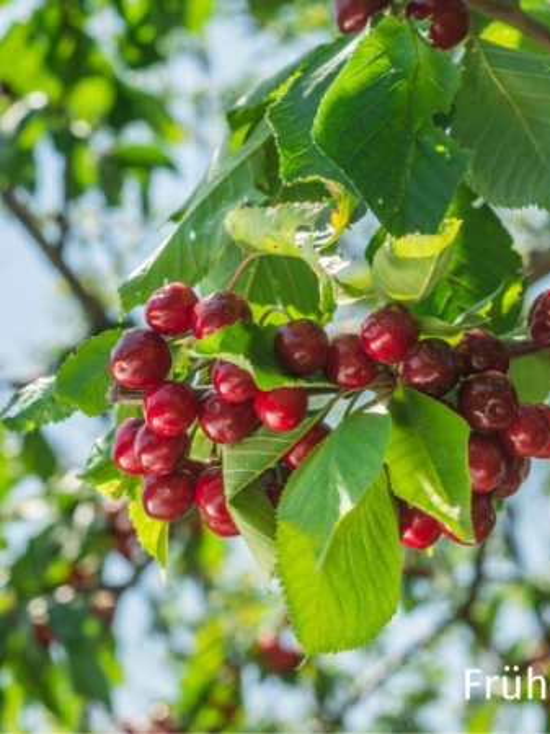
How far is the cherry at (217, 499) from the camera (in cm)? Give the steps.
Edges: (208, 468), (227, 537)
Physical size ≈ 2.7 cm
Apparent size = √((227 - 208)² + (537 - 468)²) = 72 px
Focal length ≈ 2690 px
Depth = focal length · physical size / apparent size = 2690 · 2.7 / 72 = 100.9 cm
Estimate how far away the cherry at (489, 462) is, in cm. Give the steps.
Edges: (482, 433), (484, 493)
Physical size ≈ 2.2 cm
Apparent size = √((484 - 482)² + (493 - 433)²) = 60 px
Depth = focal length · physical size / apparent size = 2690 · 2.2 / 60 = 98.6 cm
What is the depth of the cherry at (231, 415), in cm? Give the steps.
Edges: (197, 417), (257, 417)
Physical size ≈ 2.2 cm
Apparent size = 257 - 197 = 60 px
Depth = focal length · physical size / apparent size = 2690 · 2.2 / 60 = 98.6 cm
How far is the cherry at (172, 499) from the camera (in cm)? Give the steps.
Edges: (141, 496), (195, 496)
Physical size ≈ 2.0 cm
Apparent size = 195 - 141 = 54 px
Depth = focal length · physical size / apparent size = 2690 · 2.0 / 54 = 99.6 cm
